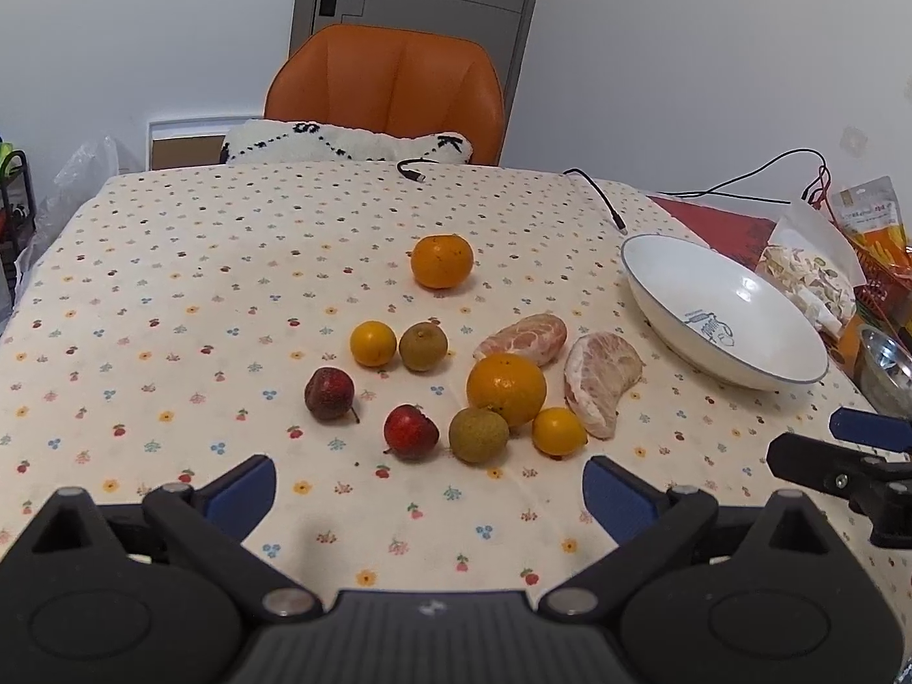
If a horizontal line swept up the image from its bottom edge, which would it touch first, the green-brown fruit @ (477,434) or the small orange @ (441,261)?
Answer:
the green-brown fruit
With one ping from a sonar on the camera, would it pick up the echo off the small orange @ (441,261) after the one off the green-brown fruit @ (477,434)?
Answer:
yes
